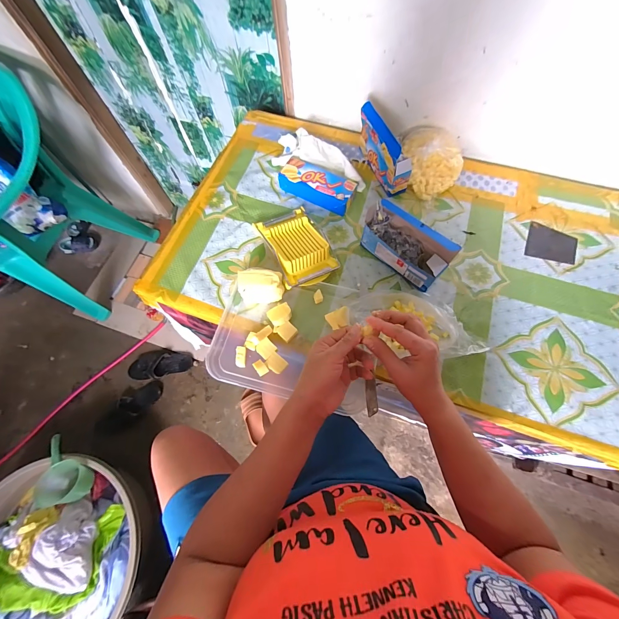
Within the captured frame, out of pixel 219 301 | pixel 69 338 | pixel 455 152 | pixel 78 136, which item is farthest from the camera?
pixel 69 338

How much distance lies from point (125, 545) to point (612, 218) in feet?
5.448

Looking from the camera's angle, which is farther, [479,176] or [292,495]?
[479,176]

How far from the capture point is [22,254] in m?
1.025

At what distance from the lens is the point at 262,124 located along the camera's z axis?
30.84 inches

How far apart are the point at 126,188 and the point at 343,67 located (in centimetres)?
128.4

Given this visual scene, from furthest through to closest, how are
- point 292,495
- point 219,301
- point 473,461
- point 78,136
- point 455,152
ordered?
point 78,136 > point 455,152 > point 219,301 > point 292,495 > point 473,461

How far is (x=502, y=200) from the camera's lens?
26.48 inches

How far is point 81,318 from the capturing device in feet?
4.773

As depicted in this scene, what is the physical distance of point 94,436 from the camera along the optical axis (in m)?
1.228

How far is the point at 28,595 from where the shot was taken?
2.776 ft

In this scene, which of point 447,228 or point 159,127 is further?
point 159,127

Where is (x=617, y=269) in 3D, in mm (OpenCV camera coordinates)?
(634, -82, 589)

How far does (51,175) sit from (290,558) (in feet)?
4.982

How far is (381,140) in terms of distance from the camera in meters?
0.611

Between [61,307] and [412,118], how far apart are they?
68.76 inches

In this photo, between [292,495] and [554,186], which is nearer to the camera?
[292,495]

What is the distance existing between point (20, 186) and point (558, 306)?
1.540 metres

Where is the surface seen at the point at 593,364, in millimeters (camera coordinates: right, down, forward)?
(518, 101, 523)

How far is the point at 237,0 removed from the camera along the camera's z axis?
670 millimetres

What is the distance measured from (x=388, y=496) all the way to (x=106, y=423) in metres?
1.350

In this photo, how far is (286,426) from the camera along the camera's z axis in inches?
13.65

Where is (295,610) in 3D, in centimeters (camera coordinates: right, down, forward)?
(-1.0, 21.4, 20.4)
